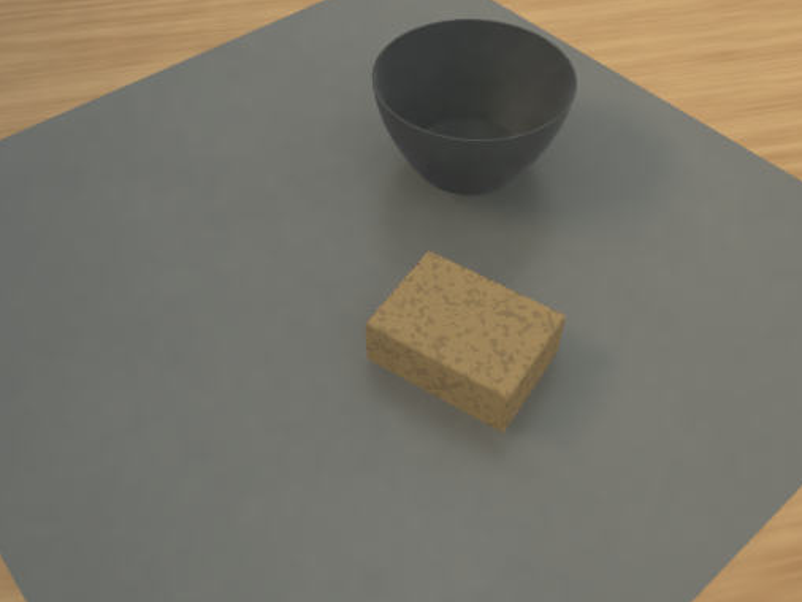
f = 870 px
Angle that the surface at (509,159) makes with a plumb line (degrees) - 16 deg
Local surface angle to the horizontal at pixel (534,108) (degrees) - 64 deg
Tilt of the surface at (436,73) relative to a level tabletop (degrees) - 67 deg
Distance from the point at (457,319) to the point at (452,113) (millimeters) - 149 millimeters
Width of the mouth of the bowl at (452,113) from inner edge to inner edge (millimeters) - 89 millimeters
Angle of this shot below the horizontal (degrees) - 50 deg
